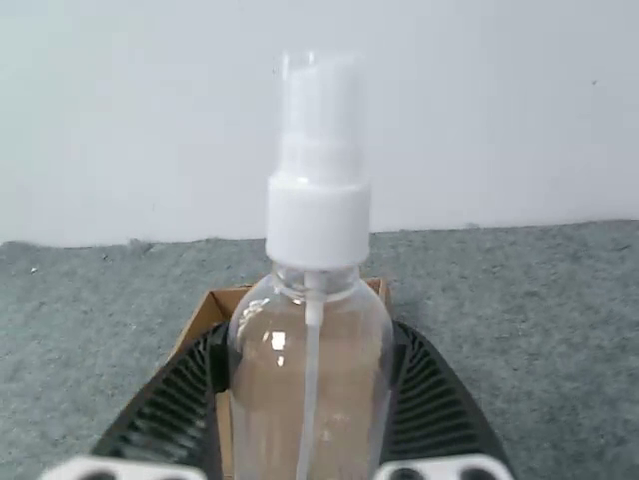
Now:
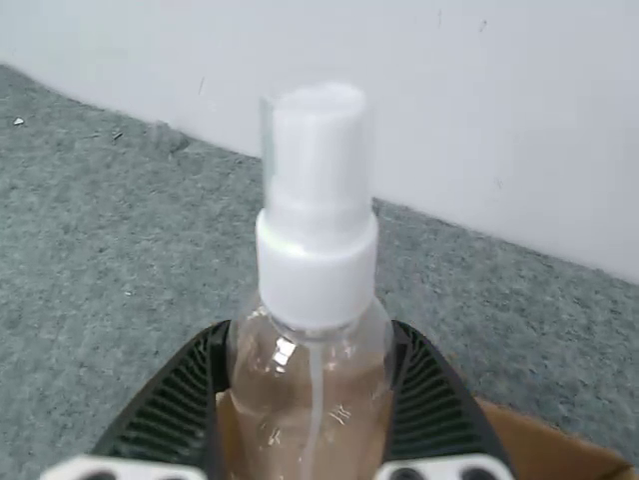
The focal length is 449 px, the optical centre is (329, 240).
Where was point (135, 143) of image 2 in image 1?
[117, 257]
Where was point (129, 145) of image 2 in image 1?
[113, 259]
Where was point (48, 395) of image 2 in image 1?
[97, 386]
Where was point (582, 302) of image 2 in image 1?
[394, 247]
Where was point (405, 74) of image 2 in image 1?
[260, 160]
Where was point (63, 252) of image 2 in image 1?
[86, 323]
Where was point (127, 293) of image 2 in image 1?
[132, 328]
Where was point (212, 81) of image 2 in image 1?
[158, 201]
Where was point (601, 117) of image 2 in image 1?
[354, 149]
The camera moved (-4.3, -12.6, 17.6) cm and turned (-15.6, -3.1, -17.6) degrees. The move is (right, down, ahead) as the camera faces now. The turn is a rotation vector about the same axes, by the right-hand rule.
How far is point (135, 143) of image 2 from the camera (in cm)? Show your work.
In image 1: (117, 257)
Lens distortion: small
With the camera's turn undone = (117, 257) rotated by (15.6, 3.1, 17.6) degrees = (161, 72)
Parallax in y = 72 - 143 = -71 px
Pixels from centre = 72 - 240 = -168 px
Depth = (focal length · move down - pixels from centre · move ahead) / parallax = (449 · (-12.6) - (-168) · 17.6) / (-71) = (-5657.4 - (-2956.8)) / (-71) = -2700.6 / (-71) = 38.0 cm
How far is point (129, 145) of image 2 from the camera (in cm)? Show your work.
In image 1: (113, 259)
Lens distortion: small
With the camera's turn undone = (113, 259) rotated by (15.6, 3.1, 17.6) degrees = (156, 73)
Parallax in y = 73 - 145 = -72 px
Pixels from centre = 73 - 240 = -167 px
Depth = (focal length · move down - pixels from centre · move ahead) / parallax = (449 · (-12.6) - (-167) · 17.6) / (-72) = (-5657.4 - (-2939.2)) / (-72) = -2718.2 / (-72) = 37.8 cm
